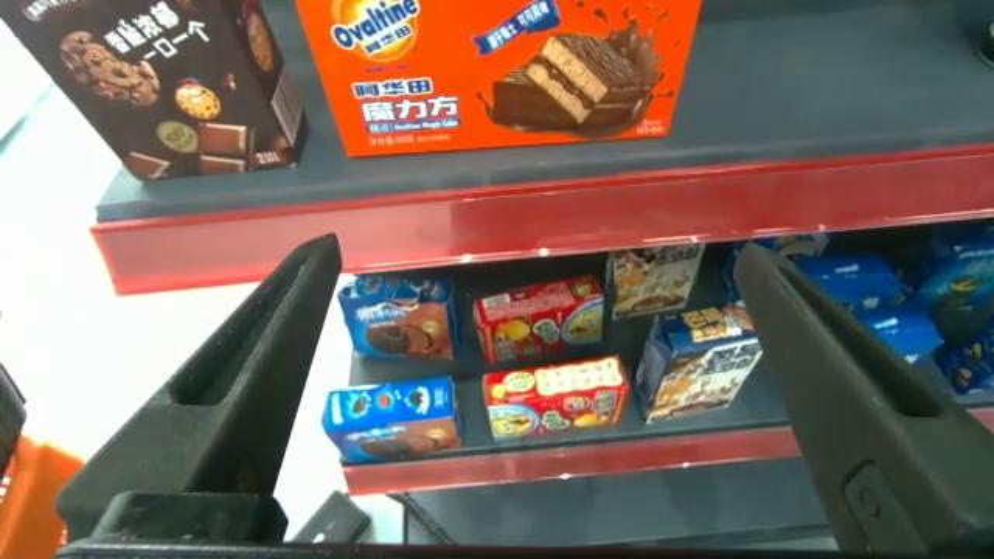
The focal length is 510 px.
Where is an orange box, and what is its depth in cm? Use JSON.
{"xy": [454, 75], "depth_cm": 20.2}
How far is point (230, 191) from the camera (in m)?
0.215
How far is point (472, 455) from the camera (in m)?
0.465
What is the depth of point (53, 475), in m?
0.281
